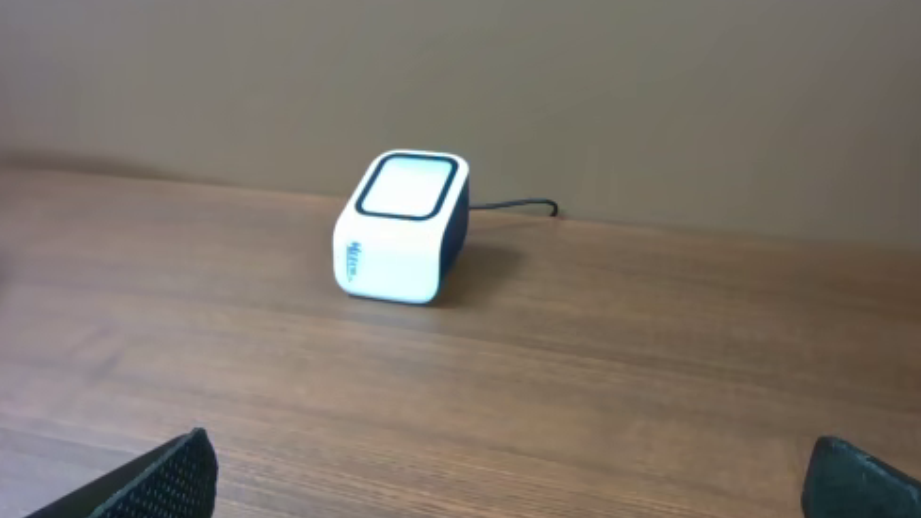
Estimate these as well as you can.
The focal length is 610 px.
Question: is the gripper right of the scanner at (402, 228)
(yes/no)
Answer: Yes.

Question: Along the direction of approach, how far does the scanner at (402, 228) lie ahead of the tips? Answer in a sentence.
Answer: The forward offset of the scanner at (402, 228) from the gripper's fingertips along the tool axis is 14.2 inches.

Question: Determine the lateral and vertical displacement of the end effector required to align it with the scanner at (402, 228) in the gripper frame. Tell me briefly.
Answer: It's 3.4 inches left and 4.5 inches down.

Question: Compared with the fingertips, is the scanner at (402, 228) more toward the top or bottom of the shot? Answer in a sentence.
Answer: The scanner at (402, 228) is nearer the top of the shot than the fingertips.

